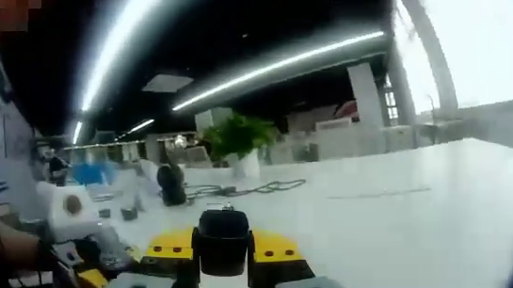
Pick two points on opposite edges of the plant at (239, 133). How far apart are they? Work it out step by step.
Real size ≈ 28.1 cm
Edges: (211, 148), (265, 121)
Size in the image = √((265 - 211)² + (148 - 121)²) = 60 px
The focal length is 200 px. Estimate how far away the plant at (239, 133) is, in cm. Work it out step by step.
Distance = focal length · real size / size in the image = 200 · 28.1 / 60 = 93.7 cm
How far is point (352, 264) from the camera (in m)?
0.174
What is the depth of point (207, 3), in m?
2.043
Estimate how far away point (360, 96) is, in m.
4.051
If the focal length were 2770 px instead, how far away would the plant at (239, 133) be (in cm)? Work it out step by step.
Distance = focal length · real size / size in the image = 2770 · 28.1 / 60 = 1297.3 cm
